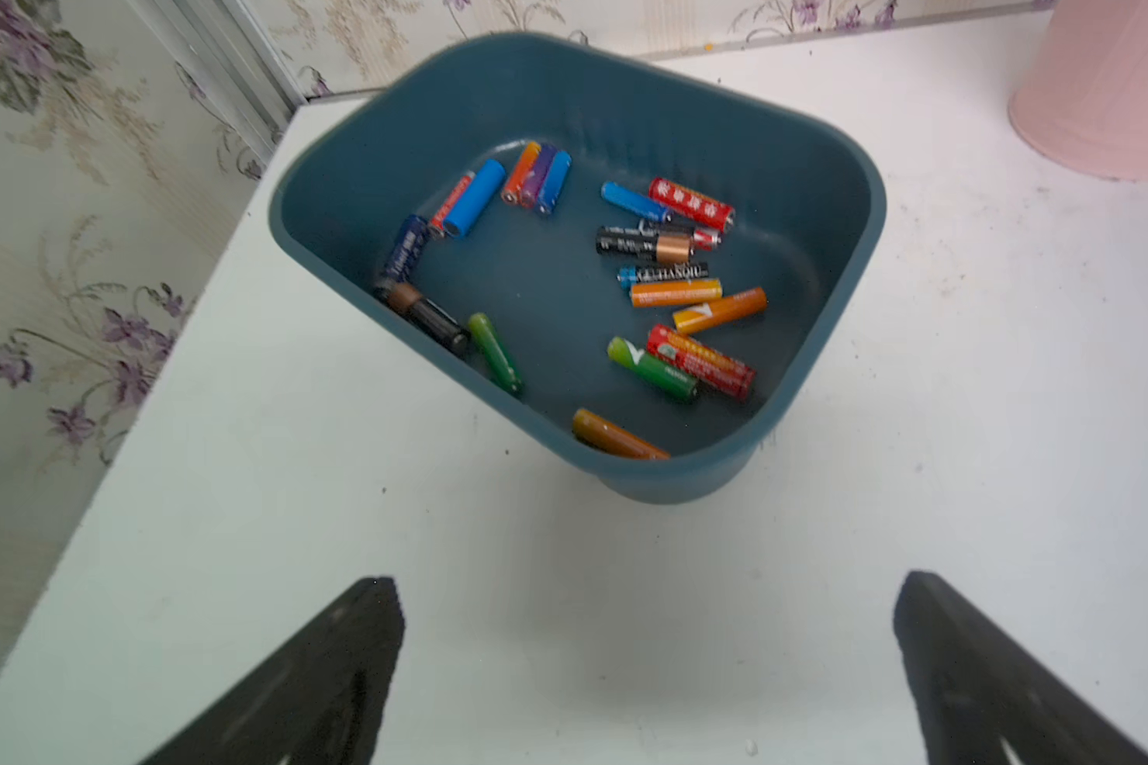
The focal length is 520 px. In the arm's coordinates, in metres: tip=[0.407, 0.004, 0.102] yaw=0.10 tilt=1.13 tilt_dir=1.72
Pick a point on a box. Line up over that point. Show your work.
Box: at (641, 88)
Where the gripper would land: (684, 660)
Offset right in the image ≈ -0.009 m
Offset up in the image ≈ 0.223 m
Image right, in the arm's axes = (cos(yaw), sin(yaw)) = (cos(0.10), sin(0.10)) = (0.995, 0.100)
Image up, in the arm's axes = (-sin(yaw), cos(yaw)) = (-0.100, 0.995)
Move = offset right * image right + offset up * image up = -0.009 * (0.995, 0.100) + 0.223 * (-0.100, 0.995) = (-0.031, 0.221) m
New position = tip + move = (0.407, 0.004) + (-0.031, 0.221) = (0.376, 0.225) m
Distance to move = sqrt((-0.031)^2 + 0.221^2) = 0.223 m
Already lined up (within 0.02 m)? 0.223 >= 0.02, so no
